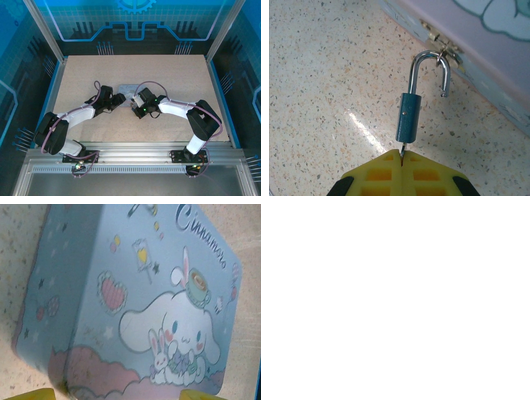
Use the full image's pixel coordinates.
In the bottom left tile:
Report the distance the pale blue Cinnamoroll tin at (103, 264) lies ahead of the fingertips along the gripper's heading.
A) 217 millimeters
B) 50 millimeters
C) 24 millimeters
D) 104 millimeters
C) 24 millimeters
Distance and direction, both horizontal and vertical, from the gripper's aim to the pale blue Cinnamoroll tin at (103, 264)?
A) left by 6 millimeters; down by 54 millimeters
B) left by 6 millimeters; up by 54 millimeters
B) left by 6 millimeters; up by 54 millimeters
